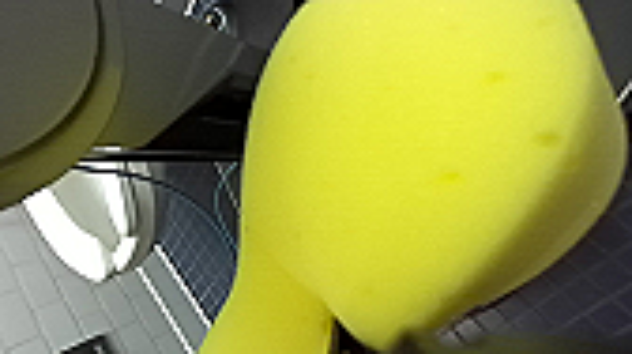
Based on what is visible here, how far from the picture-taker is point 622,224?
14.94 inches

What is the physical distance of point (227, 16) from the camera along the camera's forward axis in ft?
2.02

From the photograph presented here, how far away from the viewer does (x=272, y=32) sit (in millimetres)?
558

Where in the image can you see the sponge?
(423, 160)

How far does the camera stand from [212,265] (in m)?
1.07

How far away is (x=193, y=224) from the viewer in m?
1.11

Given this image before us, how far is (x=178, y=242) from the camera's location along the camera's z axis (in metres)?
1.15

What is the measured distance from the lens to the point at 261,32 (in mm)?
572

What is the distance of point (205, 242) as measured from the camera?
108.4 cm
